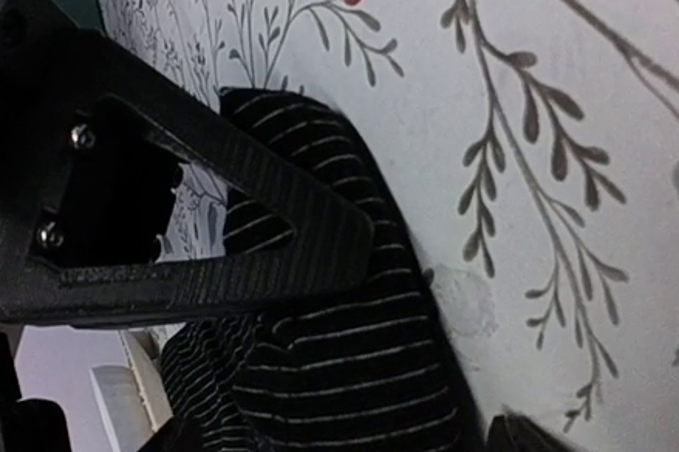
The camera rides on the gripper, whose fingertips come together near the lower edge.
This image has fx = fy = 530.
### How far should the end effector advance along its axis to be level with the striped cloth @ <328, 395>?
approximately 0.3 inches

